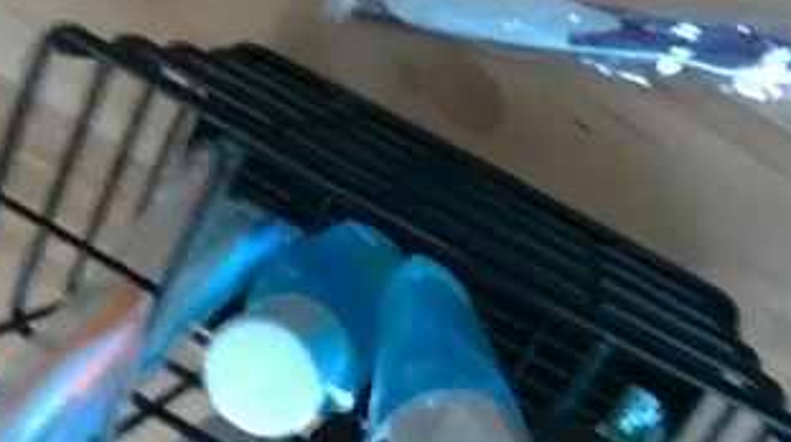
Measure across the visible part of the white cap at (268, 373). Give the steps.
Actual size ≈ 2.5 cm
Endpoints: (222, 412), (334, 321)
Size in the image = √((334 - 222)² + (412 - 321)²) = 144 px
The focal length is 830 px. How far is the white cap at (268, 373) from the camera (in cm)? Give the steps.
Depth = focal length · actual size / size in the image = 830 · 2.5 / 144 = 14.4 cm
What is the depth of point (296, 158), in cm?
18.4
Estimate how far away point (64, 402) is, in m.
0.157
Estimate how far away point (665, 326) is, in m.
0.194
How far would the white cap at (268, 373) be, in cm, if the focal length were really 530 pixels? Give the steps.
Depth = focal length · actual size / size in the image = 530 · 2.5 / 144 = 9.2 cm
